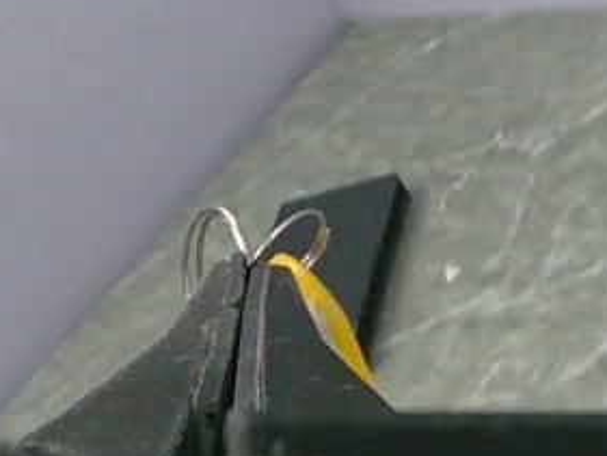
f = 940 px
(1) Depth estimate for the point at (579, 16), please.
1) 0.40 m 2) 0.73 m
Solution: 2
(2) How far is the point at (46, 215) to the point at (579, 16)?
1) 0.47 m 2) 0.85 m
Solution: 1
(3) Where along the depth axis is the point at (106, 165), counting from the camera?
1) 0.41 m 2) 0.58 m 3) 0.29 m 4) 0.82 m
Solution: 4
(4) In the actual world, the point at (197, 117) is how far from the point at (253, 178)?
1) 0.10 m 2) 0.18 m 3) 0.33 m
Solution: 1
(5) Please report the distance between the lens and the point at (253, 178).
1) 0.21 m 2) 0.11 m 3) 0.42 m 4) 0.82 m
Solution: 4
